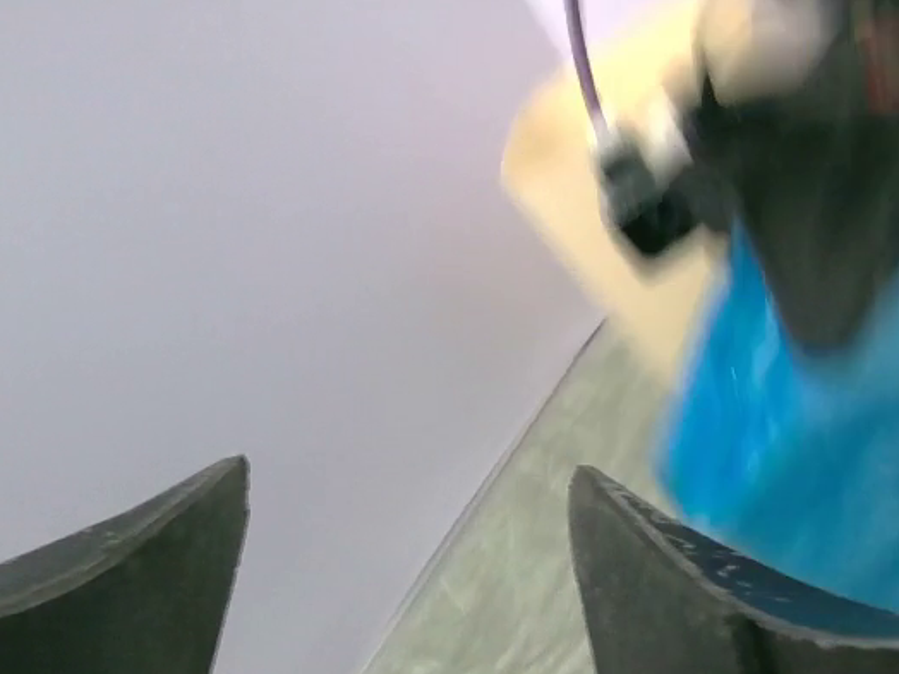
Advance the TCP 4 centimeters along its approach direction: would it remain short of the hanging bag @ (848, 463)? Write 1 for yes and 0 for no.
0

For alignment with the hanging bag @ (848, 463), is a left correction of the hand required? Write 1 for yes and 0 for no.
0

